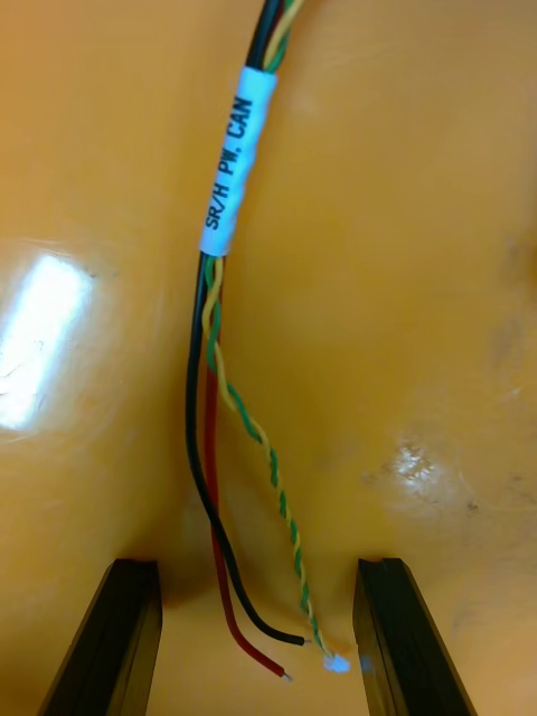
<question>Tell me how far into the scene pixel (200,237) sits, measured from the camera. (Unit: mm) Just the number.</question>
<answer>66</answer>
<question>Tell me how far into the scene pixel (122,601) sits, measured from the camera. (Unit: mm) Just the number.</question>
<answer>86</answer>
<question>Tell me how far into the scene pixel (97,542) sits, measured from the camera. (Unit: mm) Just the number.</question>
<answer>96</answer>
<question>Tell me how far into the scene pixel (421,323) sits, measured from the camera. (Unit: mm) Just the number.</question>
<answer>76</answer>
